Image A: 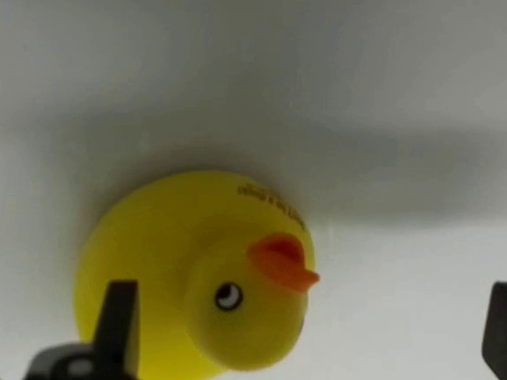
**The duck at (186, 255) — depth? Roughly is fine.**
16 cm.

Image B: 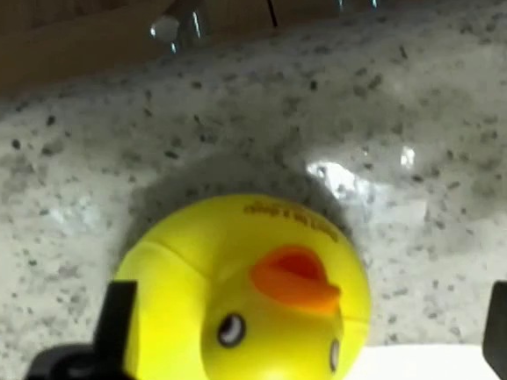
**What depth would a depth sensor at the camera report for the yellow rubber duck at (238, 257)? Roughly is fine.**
16 cm.

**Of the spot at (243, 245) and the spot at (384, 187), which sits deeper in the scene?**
The spot at (384, 187).

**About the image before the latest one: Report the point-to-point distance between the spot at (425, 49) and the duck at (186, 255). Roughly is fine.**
8 cm.

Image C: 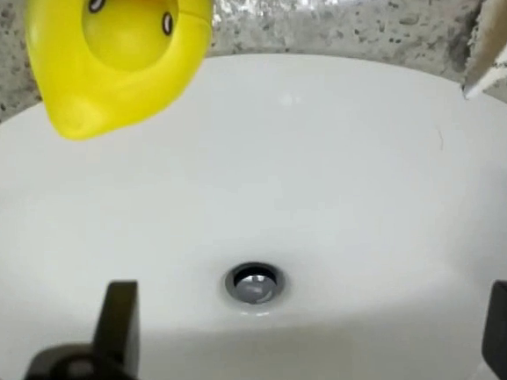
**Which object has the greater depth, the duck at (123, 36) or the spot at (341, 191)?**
The spot at (341, 191).

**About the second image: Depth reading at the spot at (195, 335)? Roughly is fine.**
16 cm.

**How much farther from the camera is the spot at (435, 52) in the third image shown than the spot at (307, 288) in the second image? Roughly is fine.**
14 cm.

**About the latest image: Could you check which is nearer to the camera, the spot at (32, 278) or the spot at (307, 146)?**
The spot at (307, 146).

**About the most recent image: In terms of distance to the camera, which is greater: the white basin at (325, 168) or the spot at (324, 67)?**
The white basin at (325, 168).

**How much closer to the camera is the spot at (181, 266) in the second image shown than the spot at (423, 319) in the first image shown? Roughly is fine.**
6 cm.

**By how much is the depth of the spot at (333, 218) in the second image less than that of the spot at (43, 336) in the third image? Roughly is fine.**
24 cm.

